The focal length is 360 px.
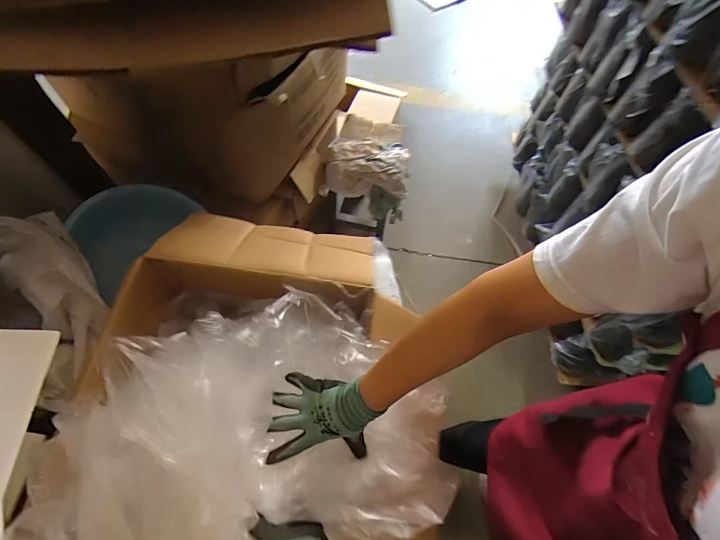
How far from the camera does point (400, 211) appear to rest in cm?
143.4

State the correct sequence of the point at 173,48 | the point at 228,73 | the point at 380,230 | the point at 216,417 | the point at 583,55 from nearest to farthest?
the point at 216,417 < the point at 173,48 < the point at 228,73 < the point at 583,55 < the point at 380,230

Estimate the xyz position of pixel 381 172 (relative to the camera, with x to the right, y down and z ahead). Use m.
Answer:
(0.075, -0.340, 1.256)

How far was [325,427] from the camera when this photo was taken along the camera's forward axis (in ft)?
1.69

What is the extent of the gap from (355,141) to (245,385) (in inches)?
40.02

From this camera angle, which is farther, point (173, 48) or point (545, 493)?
point (173, 48)

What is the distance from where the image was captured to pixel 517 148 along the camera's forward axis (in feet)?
5.50

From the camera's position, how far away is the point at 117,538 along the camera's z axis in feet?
1.60

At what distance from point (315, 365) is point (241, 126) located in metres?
0.80

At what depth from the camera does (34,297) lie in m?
0.72

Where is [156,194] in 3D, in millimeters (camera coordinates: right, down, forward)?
(-516, -192, 919)

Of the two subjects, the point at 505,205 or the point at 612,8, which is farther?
the point at 505,205

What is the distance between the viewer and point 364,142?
131.7cm

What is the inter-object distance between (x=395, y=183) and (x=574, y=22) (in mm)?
767

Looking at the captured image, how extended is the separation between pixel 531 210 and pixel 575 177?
259 millimetres

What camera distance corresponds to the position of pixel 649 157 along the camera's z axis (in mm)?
892

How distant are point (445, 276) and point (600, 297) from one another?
1.37 m

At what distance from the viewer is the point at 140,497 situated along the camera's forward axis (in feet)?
1.74

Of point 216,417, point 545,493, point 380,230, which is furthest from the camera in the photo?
point 380,230

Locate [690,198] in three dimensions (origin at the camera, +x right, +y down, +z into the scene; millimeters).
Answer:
(197, -43, 216)

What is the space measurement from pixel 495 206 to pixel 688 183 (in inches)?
66.03

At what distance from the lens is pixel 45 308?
2.402 ft

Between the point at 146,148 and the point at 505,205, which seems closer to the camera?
the point at 146,148
